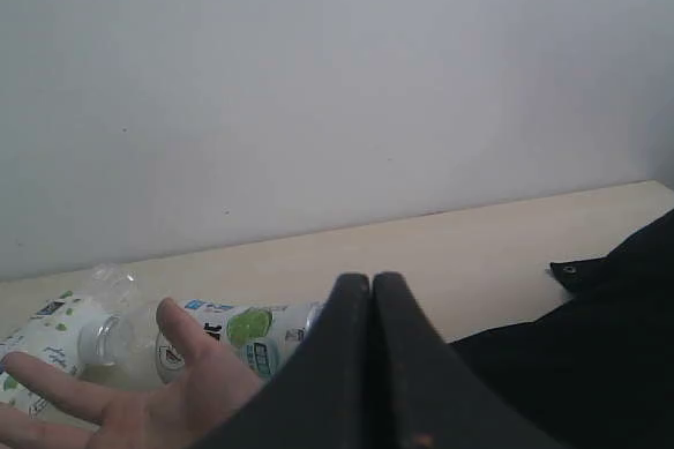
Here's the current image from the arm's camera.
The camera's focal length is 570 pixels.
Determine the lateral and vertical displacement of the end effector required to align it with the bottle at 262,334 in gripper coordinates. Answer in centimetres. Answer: Move 7.4 cm to the left and 18.8 cm down.
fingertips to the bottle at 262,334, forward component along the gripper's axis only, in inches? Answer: 9.4 in forward.
